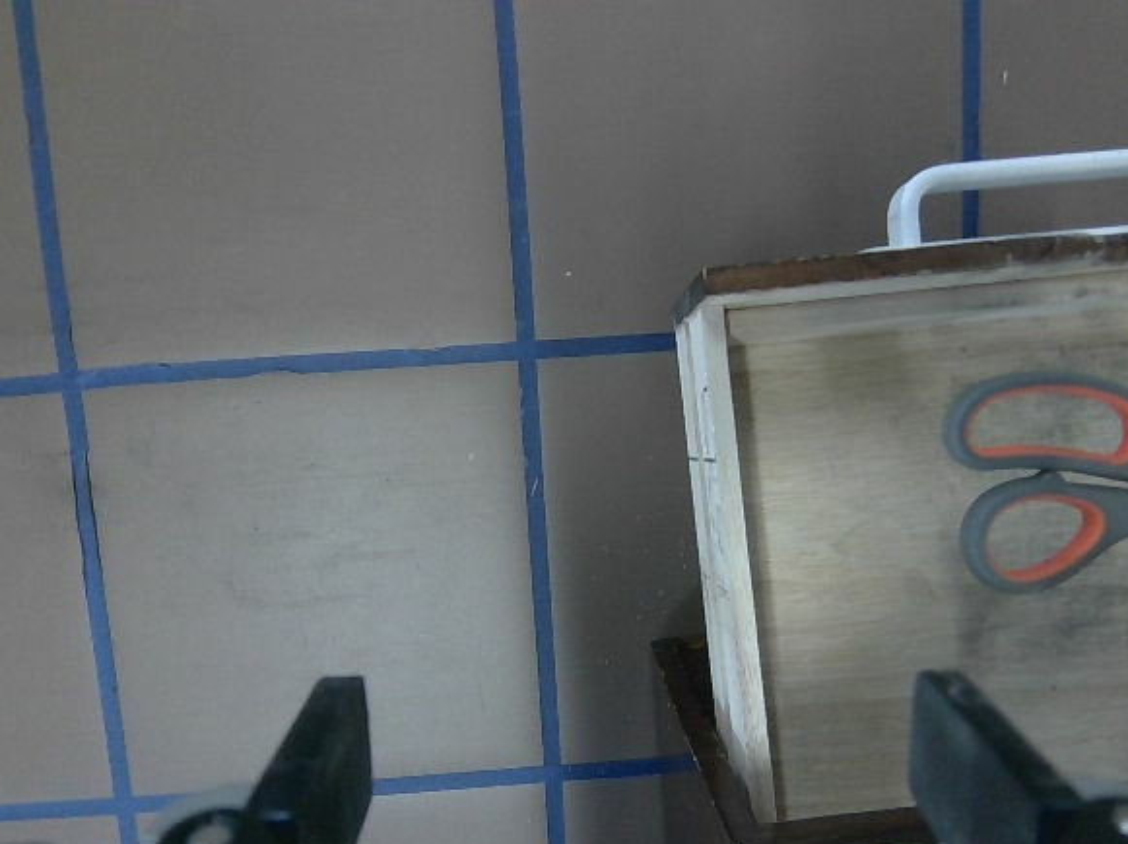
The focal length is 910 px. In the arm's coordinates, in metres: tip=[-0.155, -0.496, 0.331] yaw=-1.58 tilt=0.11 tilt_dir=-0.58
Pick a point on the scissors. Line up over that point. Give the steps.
Scissors: pixel (1113, 513)
Spot straight below the gripper: (575, 463)
Offset right in the picture: about 0.219 m
Offset up in the picture: about -0.010 m
Picture right, in the arm's axes = (cos(yaw), sin(yaw)) = (cos(-1.58), sin(-1.58)) = (-0.009, -1.000)
Picture up, in the arm's axes = (-sin(yaw), cos(yaw)) = (1.000, -0.009)
Move = offset right * picture right + offset up * picture up = 0.219 * (-0.009, -1.000) + (-0.010) * (1.000, -0.009) = (-0.012, -0.219) m
Goal = tip + move = (-0.155, -0.496) + (-0.012, -0.219) = (-0.167, -0.715) m
Distance to move = sqrt((-0.012)^2 + (-0.219)^2) = 0.219 m
Already lined up (within 0.02 m)? 0.219 >= 0.02, so no
